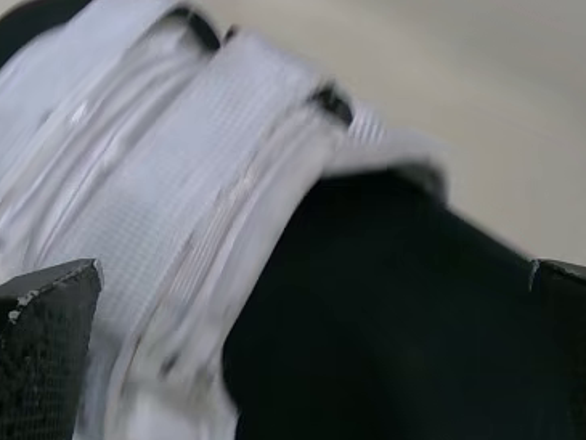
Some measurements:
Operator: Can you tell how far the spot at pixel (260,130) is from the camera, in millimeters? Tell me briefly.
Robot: The spot at pixel (260,130) sits 122 millimeters from the camera.
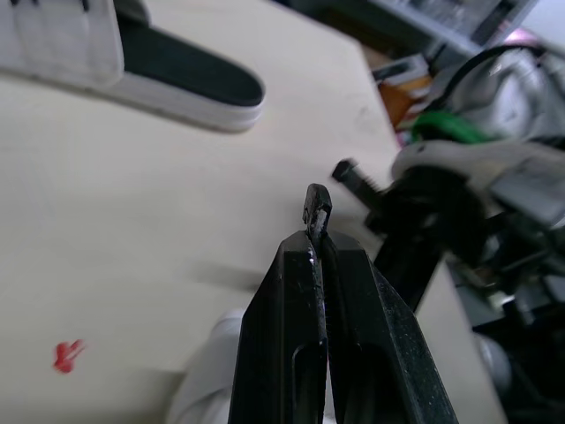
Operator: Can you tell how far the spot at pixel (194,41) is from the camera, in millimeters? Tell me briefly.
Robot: The spot at pixel (194,41) sits 342 millimeters from the camera.
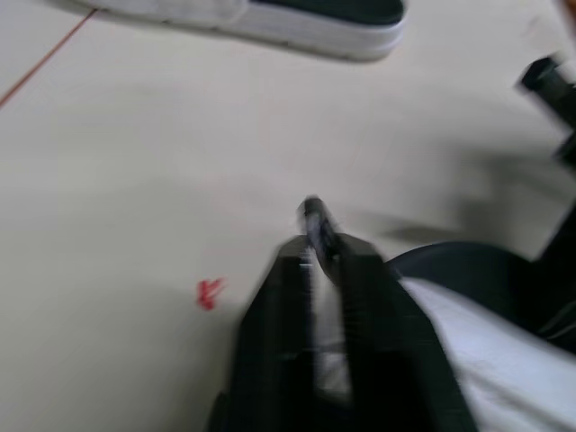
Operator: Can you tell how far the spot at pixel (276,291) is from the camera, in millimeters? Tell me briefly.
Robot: The spot at pixel (276,291) sits 72 millimeters from the camera.
